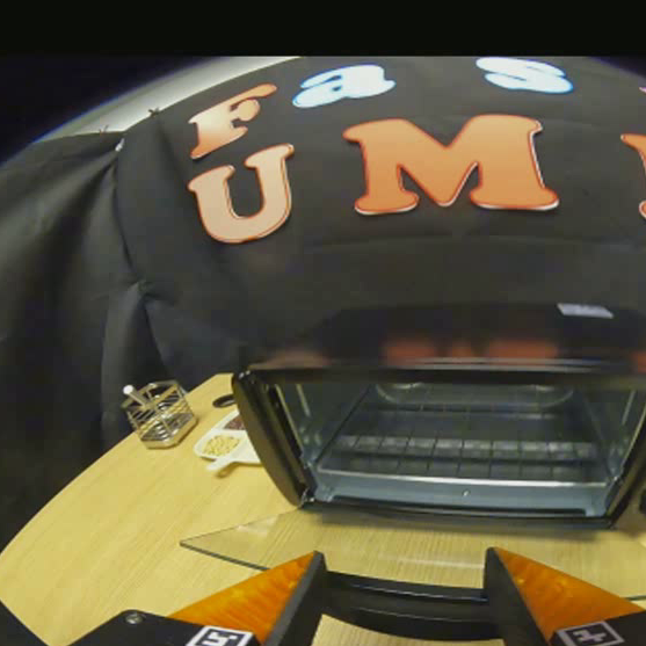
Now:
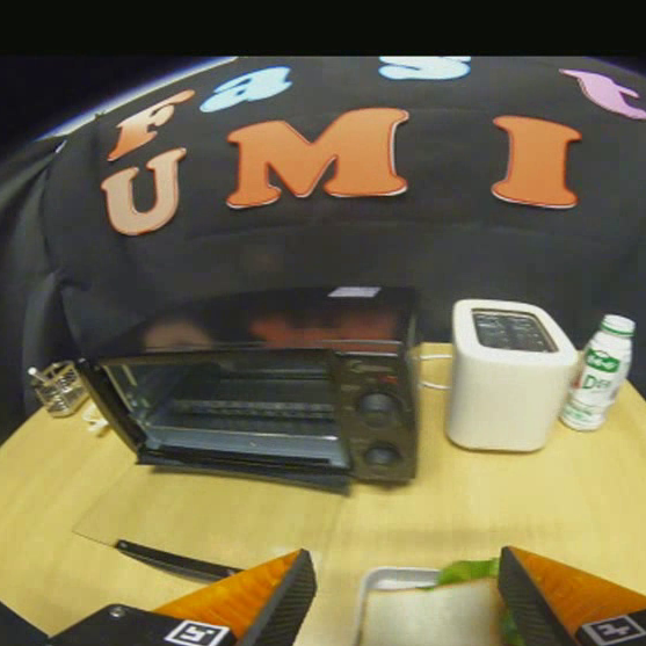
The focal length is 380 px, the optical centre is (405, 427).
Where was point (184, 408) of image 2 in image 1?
[353, 443]
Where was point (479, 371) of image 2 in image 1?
out of view
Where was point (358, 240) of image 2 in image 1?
[509, 258]
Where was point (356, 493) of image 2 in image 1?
[608, 544]
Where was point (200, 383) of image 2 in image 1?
[365, 412]
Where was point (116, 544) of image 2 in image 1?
hidden
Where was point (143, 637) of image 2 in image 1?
on the gripper
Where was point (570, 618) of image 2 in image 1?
on the gripper
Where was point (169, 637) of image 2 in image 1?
on the gripper
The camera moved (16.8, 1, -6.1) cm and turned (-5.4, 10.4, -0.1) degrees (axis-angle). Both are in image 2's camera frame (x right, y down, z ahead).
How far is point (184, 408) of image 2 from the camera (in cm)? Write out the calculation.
In image 1: (353, 443)
Lens distortion: too large to triangulate
Estimated depth ≈ 44.9 cm
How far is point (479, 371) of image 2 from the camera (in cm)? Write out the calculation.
In image 1: out of view, so can't triangulate
Estimated depth ≈ 34.8 cm
